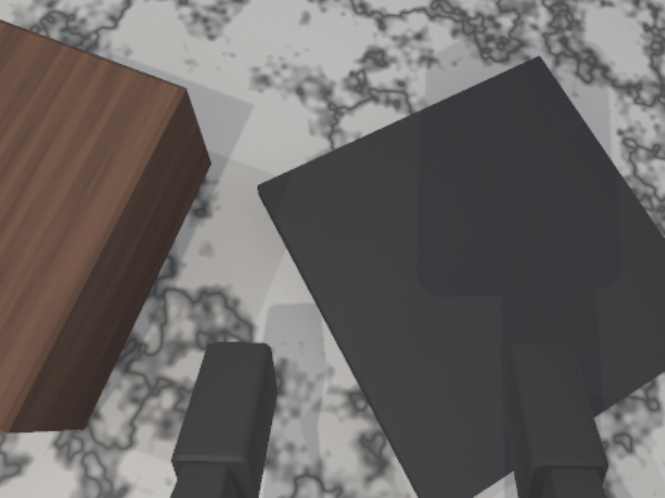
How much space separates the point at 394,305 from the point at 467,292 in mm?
15

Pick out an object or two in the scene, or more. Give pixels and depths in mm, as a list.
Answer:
- tile (482, 269): 128 mm
- block (30, 216): 97 mm

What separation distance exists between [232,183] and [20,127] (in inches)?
1.78

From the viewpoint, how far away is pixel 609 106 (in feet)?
0.480

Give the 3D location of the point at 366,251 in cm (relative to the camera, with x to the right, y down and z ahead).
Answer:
(0.7, 0.1, 12.8)

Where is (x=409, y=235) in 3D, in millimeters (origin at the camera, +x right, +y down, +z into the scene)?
(16, -3, 129)

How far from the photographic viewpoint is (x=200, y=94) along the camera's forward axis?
0.141 metres

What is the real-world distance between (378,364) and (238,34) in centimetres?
8.1

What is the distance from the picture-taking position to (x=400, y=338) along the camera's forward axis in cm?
12.4

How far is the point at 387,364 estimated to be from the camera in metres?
0.122

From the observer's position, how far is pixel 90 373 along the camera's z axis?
4.45 inches

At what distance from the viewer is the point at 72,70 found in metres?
0.103

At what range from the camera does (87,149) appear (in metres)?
0.100

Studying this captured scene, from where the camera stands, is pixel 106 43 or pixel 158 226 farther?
pixel 106 43

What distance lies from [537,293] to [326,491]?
0.056 m

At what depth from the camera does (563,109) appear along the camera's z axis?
139mm
